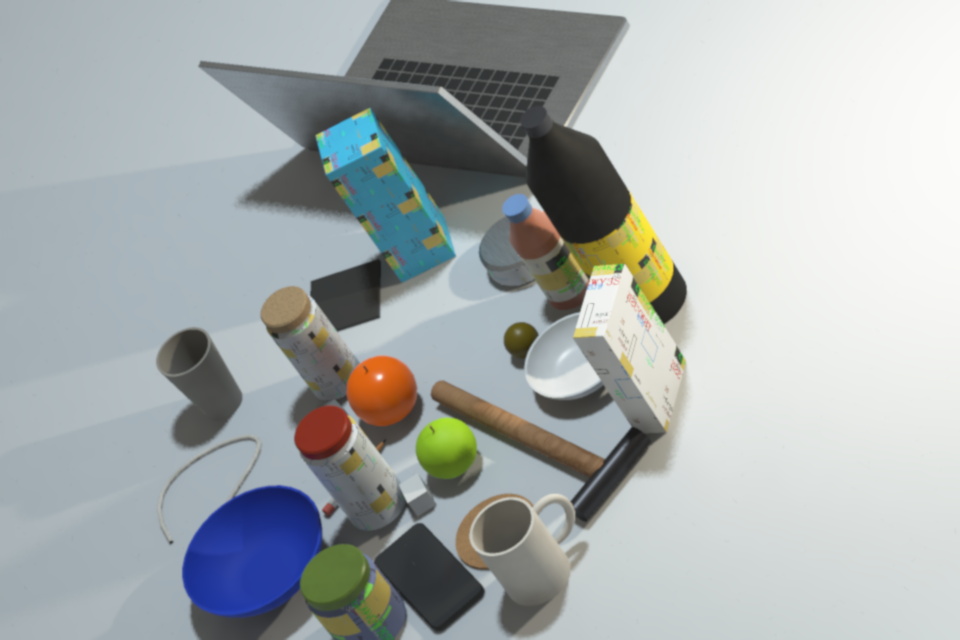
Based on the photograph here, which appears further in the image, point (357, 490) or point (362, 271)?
point (362, 271)

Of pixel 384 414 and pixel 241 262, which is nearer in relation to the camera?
pixel 384 414

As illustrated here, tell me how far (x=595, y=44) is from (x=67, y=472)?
788 mm

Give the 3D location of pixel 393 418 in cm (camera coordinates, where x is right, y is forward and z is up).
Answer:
(-9.5, 402.6, -10.8)

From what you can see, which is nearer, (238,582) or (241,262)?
(238,582)

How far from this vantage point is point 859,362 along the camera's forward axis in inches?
150.39

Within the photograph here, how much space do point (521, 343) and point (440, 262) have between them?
0.220 metres

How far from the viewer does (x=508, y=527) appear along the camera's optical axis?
150.20 inches

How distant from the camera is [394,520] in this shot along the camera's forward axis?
396.6 cm

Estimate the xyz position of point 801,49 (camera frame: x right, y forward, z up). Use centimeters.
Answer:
(36.3, 415.1, 30.5)

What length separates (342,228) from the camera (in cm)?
429.7

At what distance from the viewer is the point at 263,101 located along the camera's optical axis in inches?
168.60

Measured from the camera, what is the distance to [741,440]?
3.823 meters

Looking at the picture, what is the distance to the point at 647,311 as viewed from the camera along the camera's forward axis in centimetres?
385.2

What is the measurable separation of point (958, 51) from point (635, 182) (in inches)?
15.31

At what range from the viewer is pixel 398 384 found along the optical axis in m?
4.013

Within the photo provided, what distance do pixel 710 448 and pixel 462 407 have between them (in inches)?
12.13
